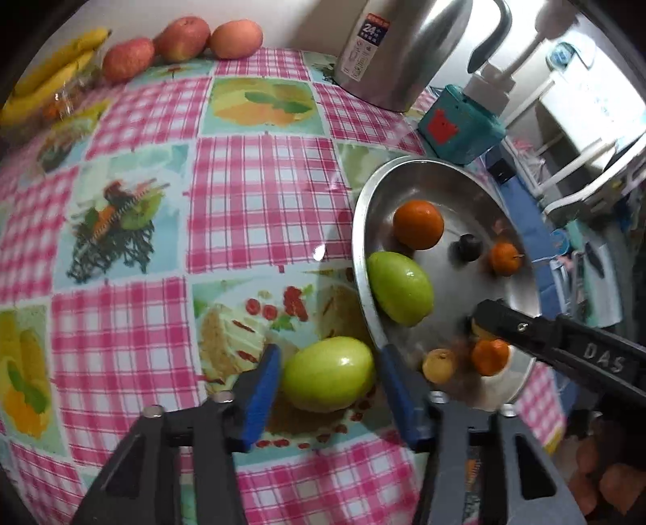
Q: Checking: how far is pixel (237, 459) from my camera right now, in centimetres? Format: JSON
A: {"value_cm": 11.4}
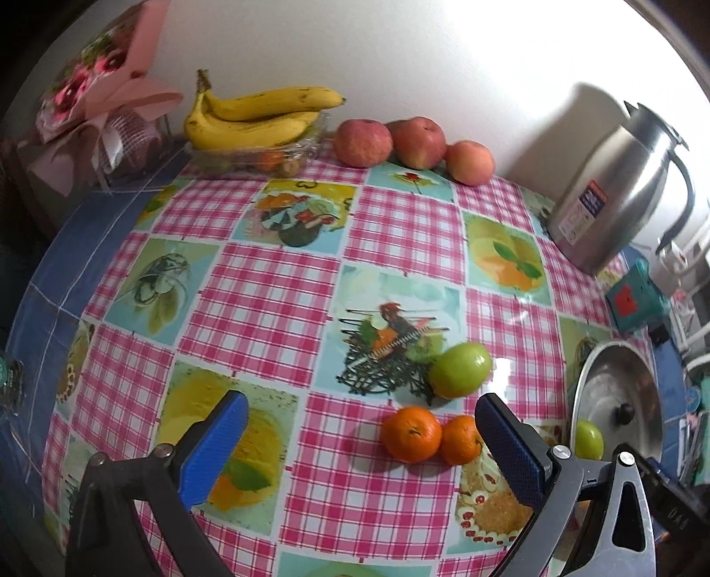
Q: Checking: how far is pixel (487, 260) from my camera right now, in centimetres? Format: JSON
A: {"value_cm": 27.6}
